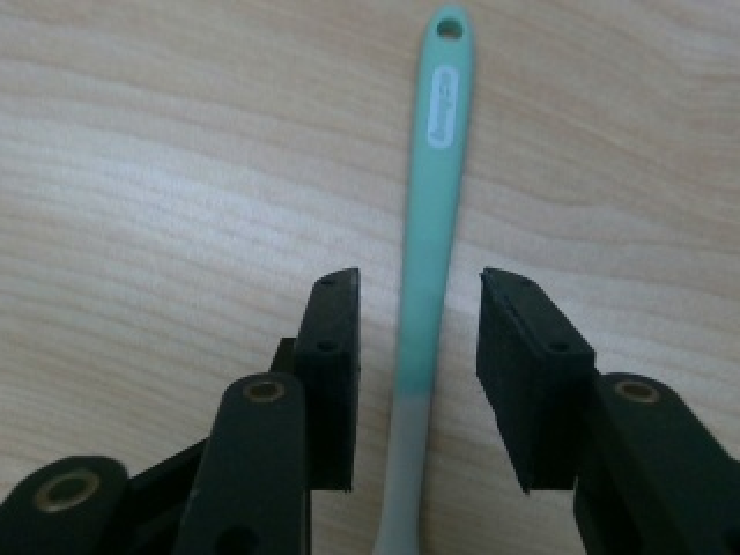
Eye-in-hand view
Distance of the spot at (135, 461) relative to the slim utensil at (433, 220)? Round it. 4 inches
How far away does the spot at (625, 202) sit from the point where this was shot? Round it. 5 inches
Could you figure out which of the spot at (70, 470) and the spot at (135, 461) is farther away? The spot at (135, 461)
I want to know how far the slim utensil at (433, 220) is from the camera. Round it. 5 inches
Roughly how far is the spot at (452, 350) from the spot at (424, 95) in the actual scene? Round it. 3 inches
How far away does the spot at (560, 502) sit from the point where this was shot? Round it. 5 inches
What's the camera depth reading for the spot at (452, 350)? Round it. 5 inches
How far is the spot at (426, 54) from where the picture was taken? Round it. 6 inches
